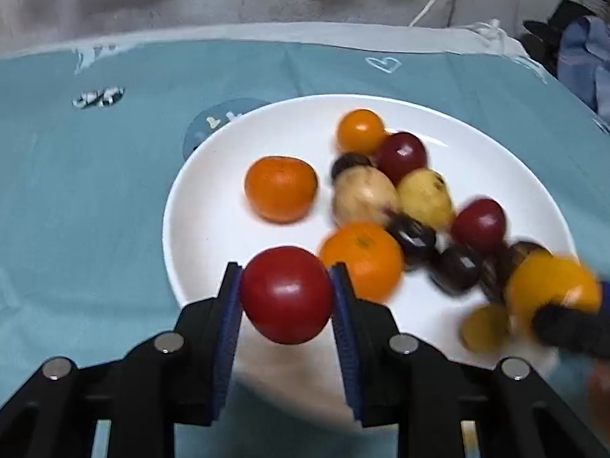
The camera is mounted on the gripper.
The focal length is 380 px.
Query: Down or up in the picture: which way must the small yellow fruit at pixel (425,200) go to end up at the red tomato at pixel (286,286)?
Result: Down.
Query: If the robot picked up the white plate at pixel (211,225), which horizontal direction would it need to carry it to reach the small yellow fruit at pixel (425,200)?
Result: Right.
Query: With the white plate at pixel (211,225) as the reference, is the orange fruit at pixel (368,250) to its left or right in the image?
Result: Right.
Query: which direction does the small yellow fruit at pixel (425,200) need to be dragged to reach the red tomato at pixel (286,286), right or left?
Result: Left.
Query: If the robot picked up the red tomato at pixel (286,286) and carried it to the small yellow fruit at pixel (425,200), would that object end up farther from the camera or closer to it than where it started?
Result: Farther.
